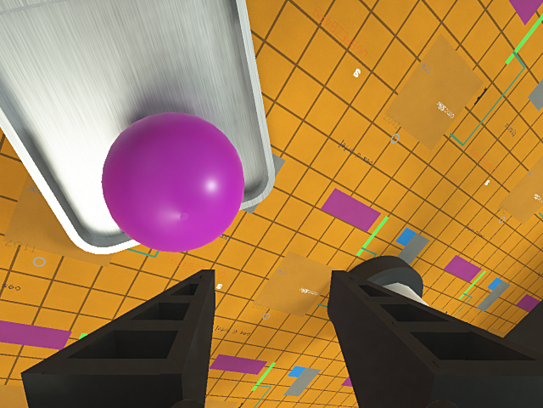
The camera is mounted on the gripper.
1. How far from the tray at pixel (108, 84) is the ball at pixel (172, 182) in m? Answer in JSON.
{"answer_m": 0.073}
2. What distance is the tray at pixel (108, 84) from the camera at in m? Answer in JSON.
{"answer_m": 0.149}
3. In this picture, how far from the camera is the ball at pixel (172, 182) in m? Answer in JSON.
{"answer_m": 0.118}
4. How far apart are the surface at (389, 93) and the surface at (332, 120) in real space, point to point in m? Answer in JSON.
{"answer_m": 0.043}
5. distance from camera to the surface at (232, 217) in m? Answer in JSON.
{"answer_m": 0.144}
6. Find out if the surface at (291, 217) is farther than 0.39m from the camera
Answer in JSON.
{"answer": false}
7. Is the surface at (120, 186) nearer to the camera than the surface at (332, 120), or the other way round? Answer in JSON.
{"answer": "surface at (120, 186)"}
